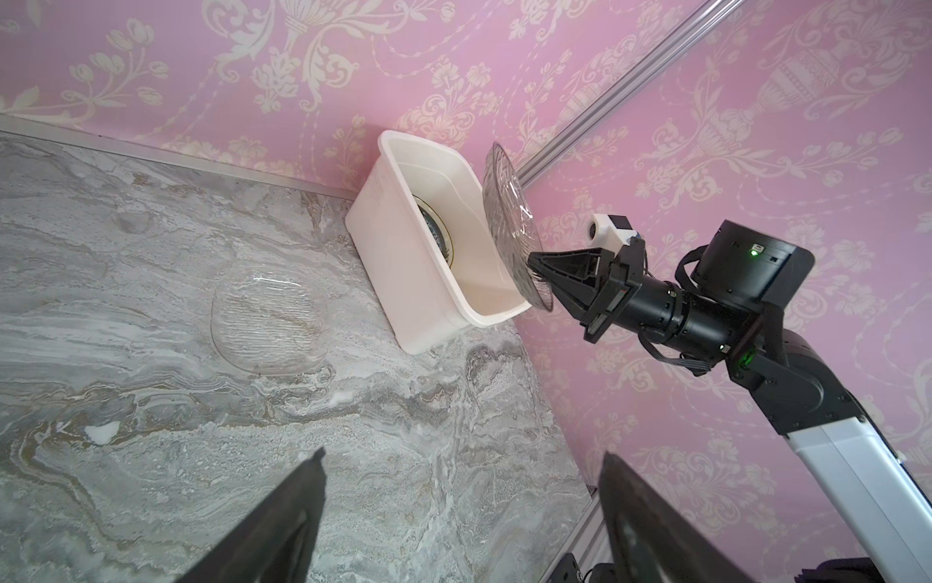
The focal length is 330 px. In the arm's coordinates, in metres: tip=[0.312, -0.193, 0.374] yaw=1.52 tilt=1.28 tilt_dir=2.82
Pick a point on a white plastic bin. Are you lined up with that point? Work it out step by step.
White plastic bin: pixel (435, 298)
Where the gripper would land, going straight down: (192, 556)
Error right in the image ≈ 0.153 m
Error up in the image ≈ 0.276 m
Image right, in the arm's axes = (cos(yaw), sin(yaw)) = (cos(1.52), sin(1.52)) = (0.051, 0.999)
Image up, in the arm's axes = (-sin(yaw), cos(yaw)) = (-0.999, 0.051)
Move = error right × image right + error up × image up = 0.153 × (0.051, 0.999) + 0.276 × (-0.999, 0.051) = (-0.268, 0.167) m
Goal = tip + move = (0.312, -0.193) + (-0.268, 0.167) = (0.044, -0.026) m
Distance to move = √((-0.268)² + 0.167²) = 0.316 m
Lined up (within 0.02 m)? 0.316 ≥ 0.02, so no
